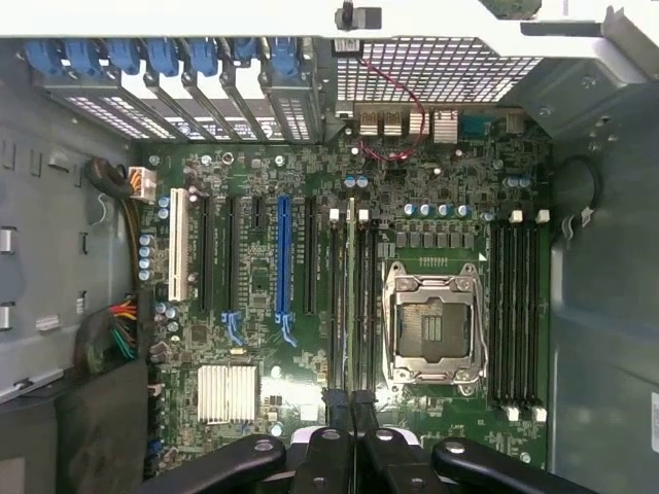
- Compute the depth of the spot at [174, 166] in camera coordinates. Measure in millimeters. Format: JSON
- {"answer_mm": 322}
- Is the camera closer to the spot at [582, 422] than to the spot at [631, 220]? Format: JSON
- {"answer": false}
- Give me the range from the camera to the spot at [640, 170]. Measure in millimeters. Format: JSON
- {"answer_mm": 221}
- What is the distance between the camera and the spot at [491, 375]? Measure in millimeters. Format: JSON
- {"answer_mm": 310}
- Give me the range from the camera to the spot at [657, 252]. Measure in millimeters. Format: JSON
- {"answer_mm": 207}
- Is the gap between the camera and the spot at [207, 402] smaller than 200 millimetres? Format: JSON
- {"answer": false}
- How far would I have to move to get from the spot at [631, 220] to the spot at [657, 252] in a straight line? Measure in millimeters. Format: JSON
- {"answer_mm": 28}
